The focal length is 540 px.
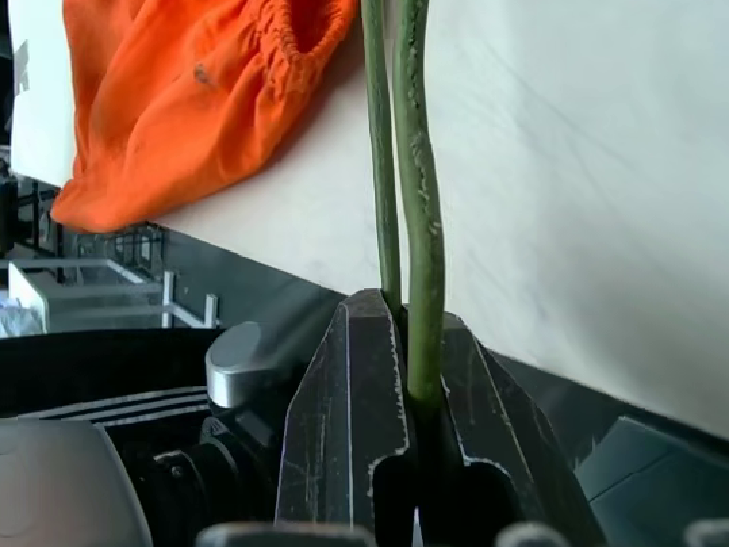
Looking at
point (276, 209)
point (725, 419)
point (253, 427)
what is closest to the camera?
point (725, 419)

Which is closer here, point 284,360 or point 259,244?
point 259,244

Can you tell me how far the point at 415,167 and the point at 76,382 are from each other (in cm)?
98.6

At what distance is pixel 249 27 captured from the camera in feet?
0.638

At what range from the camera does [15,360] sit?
86.8 centimetres

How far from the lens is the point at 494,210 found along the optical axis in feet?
0.481

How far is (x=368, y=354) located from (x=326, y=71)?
0.155m

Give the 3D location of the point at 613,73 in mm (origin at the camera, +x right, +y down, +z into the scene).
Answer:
(57, -46, 122)

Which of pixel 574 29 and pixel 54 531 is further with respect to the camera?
pixel 54 531

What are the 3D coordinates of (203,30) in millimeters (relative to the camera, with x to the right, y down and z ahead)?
(-68, -103, 224)

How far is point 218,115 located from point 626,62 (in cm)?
15.2

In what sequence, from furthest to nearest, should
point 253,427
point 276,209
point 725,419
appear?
point 253,427 → point 276,209 → point 725,419

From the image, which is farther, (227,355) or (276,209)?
(227,355)

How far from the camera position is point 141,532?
26.5 centimetres

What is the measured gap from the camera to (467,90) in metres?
0.152

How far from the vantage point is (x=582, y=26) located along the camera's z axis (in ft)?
0.416

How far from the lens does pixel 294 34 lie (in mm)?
171

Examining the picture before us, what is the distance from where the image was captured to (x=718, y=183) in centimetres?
10.7

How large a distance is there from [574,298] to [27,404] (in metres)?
0.935

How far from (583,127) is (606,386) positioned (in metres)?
0.061

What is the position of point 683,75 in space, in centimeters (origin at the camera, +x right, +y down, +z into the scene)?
(6.6, -4.1, 11.1)

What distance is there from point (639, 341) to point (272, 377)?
38.8 cm

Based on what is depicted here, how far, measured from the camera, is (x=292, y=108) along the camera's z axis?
0.630 feet
